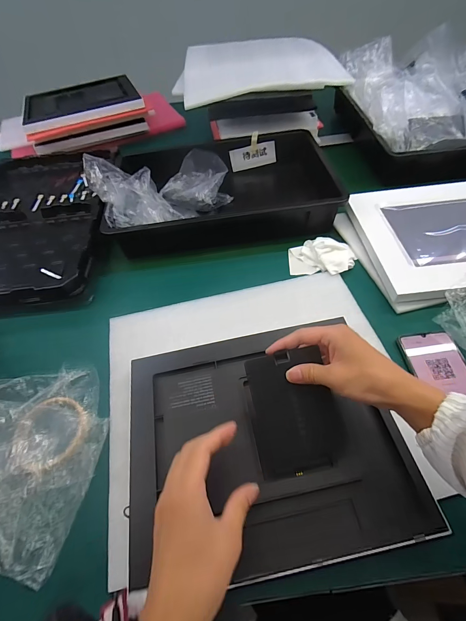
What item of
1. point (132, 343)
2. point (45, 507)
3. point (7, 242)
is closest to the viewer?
point (45, 507)

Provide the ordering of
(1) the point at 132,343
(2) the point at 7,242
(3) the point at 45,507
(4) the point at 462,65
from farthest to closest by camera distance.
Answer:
(4) the point at 462,65, (2) the point at 7,242, (1) the point at 132,343, (3) the point at 45,507

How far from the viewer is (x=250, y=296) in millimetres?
486

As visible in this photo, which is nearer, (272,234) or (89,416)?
(89,416)

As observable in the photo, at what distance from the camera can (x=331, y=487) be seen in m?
0.315

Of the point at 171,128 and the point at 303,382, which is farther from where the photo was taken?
the point at 171,128

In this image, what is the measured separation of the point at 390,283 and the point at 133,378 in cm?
39.3

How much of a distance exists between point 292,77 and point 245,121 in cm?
14.1

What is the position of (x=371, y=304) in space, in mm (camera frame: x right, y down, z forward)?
(211, -9, 465)

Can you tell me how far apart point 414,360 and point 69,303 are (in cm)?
51.9

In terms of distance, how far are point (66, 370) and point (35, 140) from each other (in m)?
0.654

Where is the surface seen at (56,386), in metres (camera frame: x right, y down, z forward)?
(-0.237, 0.102, 0.408)

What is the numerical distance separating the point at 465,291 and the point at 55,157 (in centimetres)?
91.7

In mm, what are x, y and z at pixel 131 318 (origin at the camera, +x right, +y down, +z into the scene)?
(-159, 13, 477)

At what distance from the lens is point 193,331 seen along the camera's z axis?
1.506 feet

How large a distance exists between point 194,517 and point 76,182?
722 mm

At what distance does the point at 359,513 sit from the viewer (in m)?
0.300

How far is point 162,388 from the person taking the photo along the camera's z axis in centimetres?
38.0

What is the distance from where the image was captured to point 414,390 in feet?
0.834

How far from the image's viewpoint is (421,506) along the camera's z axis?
29.8 centimetres

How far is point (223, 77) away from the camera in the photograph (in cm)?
61.2

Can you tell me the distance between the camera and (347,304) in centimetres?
46.7

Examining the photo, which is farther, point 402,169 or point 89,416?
point 402,169
